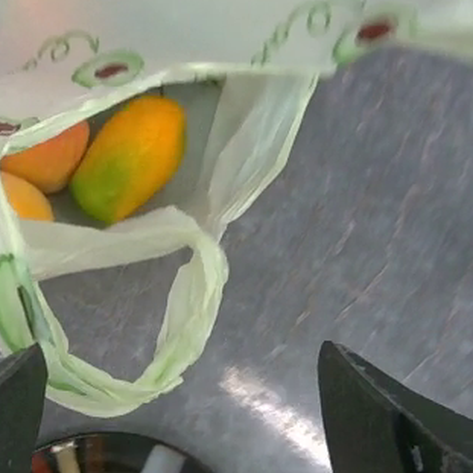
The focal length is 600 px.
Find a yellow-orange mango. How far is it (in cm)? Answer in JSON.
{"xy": [133, 158], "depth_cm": 43.1}
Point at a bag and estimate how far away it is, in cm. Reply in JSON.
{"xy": [152, 26], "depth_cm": 37.3}
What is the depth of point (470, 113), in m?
0.539
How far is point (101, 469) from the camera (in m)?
0.407
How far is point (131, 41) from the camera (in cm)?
37.5
